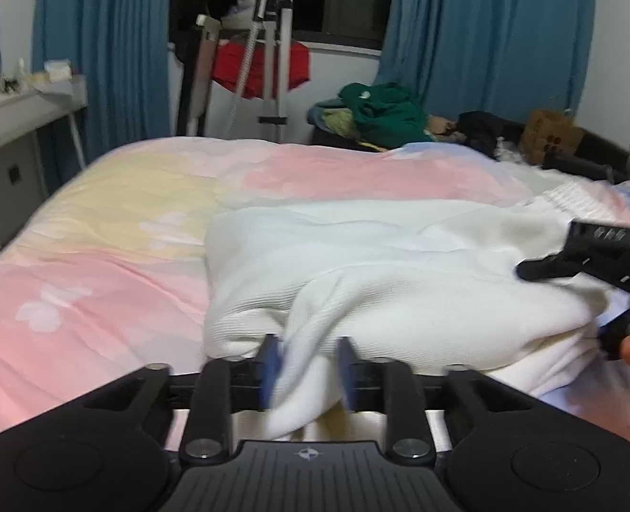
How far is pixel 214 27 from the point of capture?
39.99 inches

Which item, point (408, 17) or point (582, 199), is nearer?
point (582, 199)

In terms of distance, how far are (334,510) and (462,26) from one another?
2072 mm

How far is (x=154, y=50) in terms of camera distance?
149.6cm

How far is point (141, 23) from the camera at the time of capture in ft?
4.589

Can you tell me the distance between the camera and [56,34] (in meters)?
1.310

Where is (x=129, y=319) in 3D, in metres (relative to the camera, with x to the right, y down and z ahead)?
(-0.156, 0.053, 0.267)

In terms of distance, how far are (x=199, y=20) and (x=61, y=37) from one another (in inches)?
50.79

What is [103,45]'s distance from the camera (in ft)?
4.632

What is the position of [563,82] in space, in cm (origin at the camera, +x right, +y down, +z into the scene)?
(154.2, -107.6, 160.3)

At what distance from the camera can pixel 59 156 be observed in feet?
5.484

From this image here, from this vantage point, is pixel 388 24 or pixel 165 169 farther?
pixel 388 24

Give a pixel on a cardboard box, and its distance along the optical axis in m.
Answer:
(548, 132), 1.549 m

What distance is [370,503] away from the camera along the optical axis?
1.90 inches

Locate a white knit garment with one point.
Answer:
(400, 270)

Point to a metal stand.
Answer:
[272,47]

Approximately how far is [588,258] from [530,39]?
2.071 meters

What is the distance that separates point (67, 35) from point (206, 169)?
5.948 ft

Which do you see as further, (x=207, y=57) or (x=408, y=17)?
(x=408, y=17)

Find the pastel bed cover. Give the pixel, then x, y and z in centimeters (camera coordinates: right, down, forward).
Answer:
[115,261], at (-20.4, 0.5, 32.4)

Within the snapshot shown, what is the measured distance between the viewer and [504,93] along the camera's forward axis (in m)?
1.681
